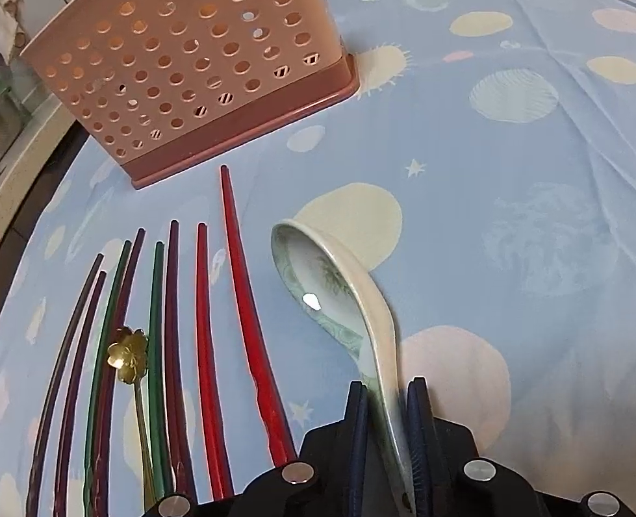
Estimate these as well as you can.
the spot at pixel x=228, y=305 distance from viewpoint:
175 millimetres
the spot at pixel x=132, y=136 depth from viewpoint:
250 millimetres
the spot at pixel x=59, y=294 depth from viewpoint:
261 millimetres
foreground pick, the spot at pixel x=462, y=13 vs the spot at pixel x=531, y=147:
the spot at pixel x=531, y=147
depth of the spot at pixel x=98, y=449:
164 millimetres
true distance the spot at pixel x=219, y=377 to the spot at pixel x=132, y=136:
185 millimetres
